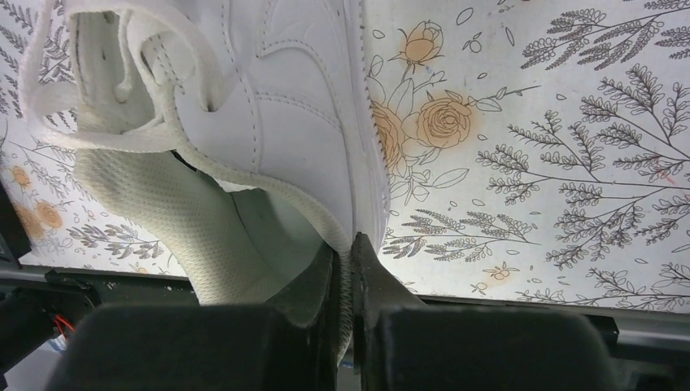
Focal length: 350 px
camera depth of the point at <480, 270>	212 mm
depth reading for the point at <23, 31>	234 mm
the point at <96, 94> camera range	98 mm
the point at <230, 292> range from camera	145 mm
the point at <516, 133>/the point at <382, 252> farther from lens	the point at <382, 252>
